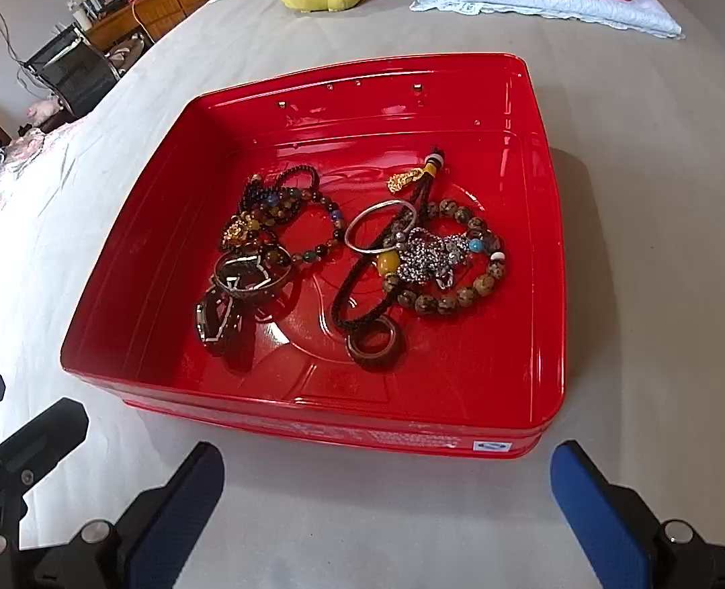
Question: How far off is pixel <417, 142> from whoever took this picture? Reply in plain English.
Answer: 11.3 inches from the camera.

Question: I need to know which of pixel <300, 221> and pixel <120, 334> is farther from the camera. Reply in plain English.
Answer: Looks like pixel <300, 221>.

Question: Tell me the distance between pixel <120, 334> and pixel <289, 563>. Reply in plain English.
Answer: Around 6.8 inches, point to point.

